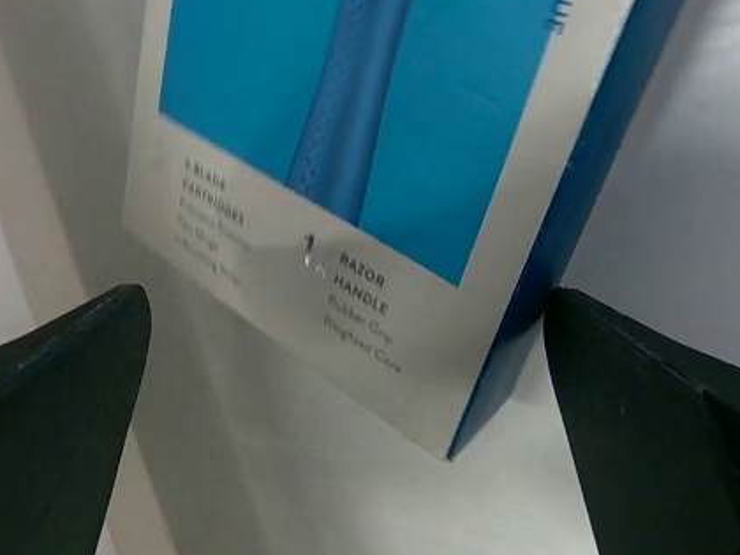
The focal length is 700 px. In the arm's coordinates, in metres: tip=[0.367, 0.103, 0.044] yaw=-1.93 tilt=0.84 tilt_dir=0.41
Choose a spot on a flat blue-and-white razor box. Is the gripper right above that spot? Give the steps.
Flat blue-and-white razor box: pixel (367, 81)
Going straight down, the gripper lands at: (333, 291)
Gap right in the picture ≈ 0.009 m
Gap up in the picture ≈ 0.046 m
Picture right, in the arm's axes = (cos(yaw), sin(yaw)) = (cos(-1.93), sin(-1.93)) = (-0.352, -0.936)
Picture up, in the arm's axes = (-sin(yaw), cos(yaw)) = (0.936, -0.352)
Move = gap right × picture right + gap up × picture up = 0.009 × (-0.352, -0.936) + 0.046 × (0.936, -0.352) = (0.040, -0.025) m
New position = tip + move = (0.367, 0.103) + (0.040, -0.025) = (0.407, 0.078) m
Distance to move = √(0.040² + (-0.025)²) = 0.047 m
Lined up (within 0.02 m)? 0.047 ≥ 0.02, so no
